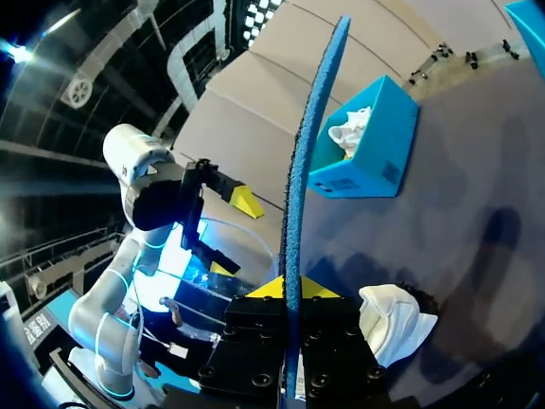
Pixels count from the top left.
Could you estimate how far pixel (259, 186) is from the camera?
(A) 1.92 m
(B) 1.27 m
(A) 1.92 m

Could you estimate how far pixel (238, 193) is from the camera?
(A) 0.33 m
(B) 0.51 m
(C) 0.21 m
(C) 0.21 m

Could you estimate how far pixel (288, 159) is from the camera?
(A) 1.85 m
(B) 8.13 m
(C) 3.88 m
(A) 1.85 m

